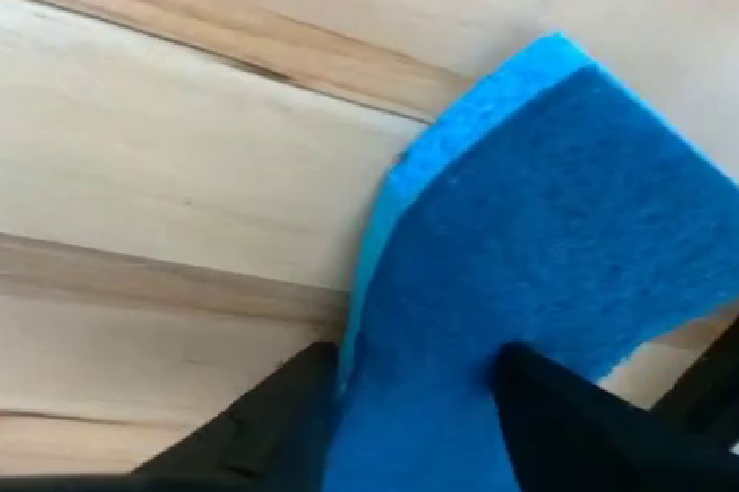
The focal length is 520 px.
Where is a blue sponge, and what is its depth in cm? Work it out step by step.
Pixel: (563, 234)
Edge pixels: (340, 429), (682, 139)
Size in pixels = √((682 - 340)² + (429 - 139)²) = 448 px
Actual size ≈ 8.0 cm
Depth = focal length · actual size / size in pixels = 520 · 8.0 / 448 = 9.3 cm
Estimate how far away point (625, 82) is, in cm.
7.0
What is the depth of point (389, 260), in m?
0.085
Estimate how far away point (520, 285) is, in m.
0.093
